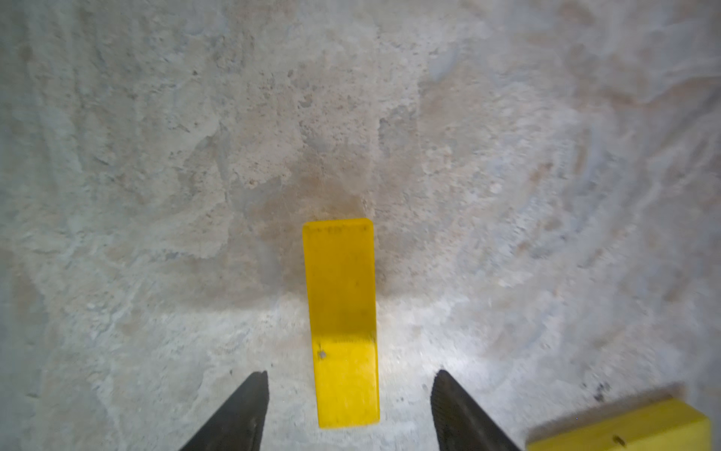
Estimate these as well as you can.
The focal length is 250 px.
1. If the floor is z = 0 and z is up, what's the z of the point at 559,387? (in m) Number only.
0.000
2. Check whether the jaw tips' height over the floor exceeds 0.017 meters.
Yes
